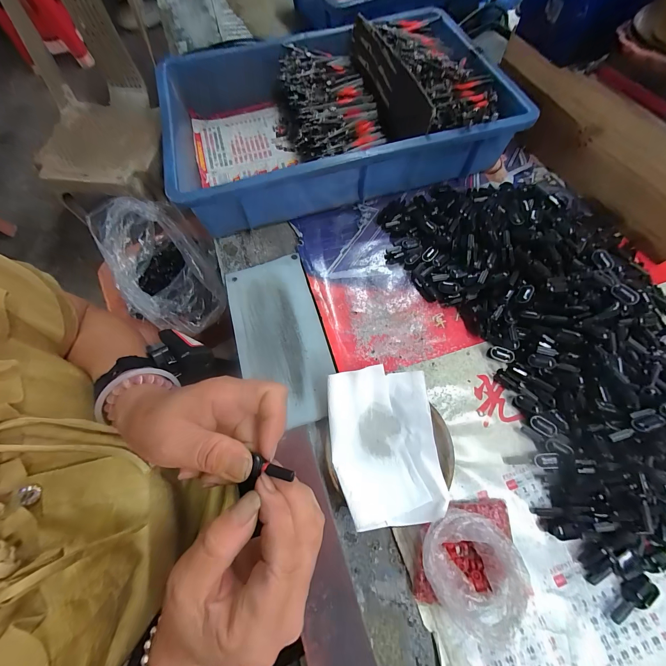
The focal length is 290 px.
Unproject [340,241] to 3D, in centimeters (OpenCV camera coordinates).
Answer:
(1.0, -11.7, 37.1)

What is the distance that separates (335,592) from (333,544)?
1.26 inches

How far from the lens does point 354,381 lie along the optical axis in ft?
0.893

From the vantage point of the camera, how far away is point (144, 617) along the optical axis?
0.802 feet

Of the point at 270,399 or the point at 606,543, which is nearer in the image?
the point at 270,399

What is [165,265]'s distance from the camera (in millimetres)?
539

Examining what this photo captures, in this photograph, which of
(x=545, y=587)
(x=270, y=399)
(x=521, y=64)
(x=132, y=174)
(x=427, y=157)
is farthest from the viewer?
(x=132, y=174)

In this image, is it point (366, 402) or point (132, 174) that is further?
point (132, 174)

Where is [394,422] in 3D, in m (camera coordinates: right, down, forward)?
(0.058, 0.085, 0.276)

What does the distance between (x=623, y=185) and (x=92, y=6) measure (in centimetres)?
131.3

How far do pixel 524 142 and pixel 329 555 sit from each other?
0.582m

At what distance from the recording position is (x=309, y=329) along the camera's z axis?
319mm

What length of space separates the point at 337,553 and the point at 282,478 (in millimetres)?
125

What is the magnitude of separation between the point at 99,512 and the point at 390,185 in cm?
44.7

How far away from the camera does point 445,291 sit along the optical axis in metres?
0.326

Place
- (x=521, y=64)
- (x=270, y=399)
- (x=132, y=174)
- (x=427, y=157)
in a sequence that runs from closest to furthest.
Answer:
(x=270, y=399), (x=427, y=157), (x=521, y=64), (x=132, y=174)

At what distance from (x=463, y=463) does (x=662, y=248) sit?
33.2 cm

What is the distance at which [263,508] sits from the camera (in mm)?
154

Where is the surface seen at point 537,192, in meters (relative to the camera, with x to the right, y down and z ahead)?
(0.245, -0.169, 0.346)

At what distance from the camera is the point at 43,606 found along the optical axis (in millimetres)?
173

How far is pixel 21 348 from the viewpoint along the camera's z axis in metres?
0.213

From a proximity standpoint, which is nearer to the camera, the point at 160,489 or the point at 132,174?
the point at 160,489

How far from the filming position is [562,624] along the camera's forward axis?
22.1cm
